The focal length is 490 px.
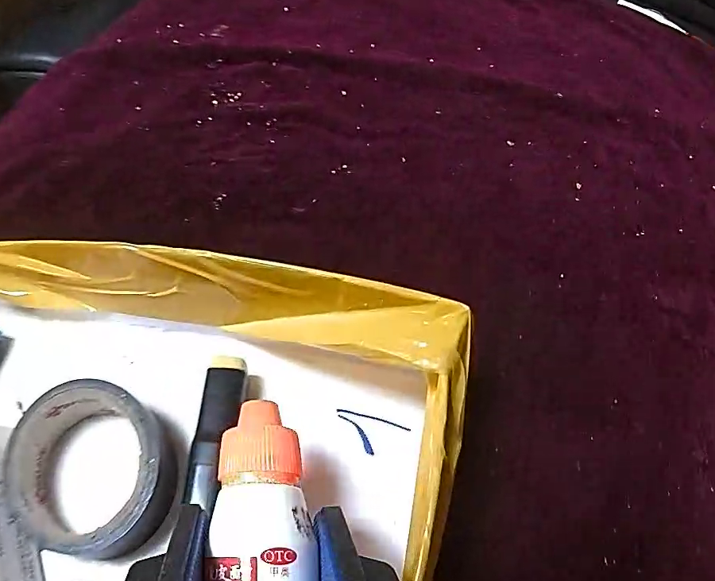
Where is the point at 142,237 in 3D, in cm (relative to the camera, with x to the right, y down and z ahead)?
(-9.1, -2.6, 19.8)

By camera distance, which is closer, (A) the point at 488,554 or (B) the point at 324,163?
(A) the point at 488,554

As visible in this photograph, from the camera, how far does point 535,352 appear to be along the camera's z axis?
0.168 meters

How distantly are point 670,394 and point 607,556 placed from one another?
0.069m

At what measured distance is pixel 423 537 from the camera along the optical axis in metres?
0.099

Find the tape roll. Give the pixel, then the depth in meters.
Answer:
(93, 469), 0.135 meters

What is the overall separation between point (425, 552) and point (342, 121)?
7.97 inches

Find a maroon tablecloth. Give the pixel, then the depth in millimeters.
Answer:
(501, 161), 224 millimeters

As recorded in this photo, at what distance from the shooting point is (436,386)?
4.67 inches

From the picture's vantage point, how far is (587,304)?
0.181 meters

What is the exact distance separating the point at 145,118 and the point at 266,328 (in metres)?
0.173

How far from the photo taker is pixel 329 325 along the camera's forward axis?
0.137m

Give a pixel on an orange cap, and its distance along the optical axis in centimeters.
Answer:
(260,451), 10.8 centimeters

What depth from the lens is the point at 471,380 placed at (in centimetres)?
16.2

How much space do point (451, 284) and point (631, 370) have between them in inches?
3.09

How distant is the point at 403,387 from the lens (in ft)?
0.509

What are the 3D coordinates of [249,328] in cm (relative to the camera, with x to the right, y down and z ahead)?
(-3.4, 1.2, 15.1)

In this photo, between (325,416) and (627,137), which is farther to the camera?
(627,137)

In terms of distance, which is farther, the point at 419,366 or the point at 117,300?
the point at 117,300

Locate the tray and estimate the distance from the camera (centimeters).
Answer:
(183, 282), 14.5 centimeters

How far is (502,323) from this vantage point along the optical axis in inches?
6.88
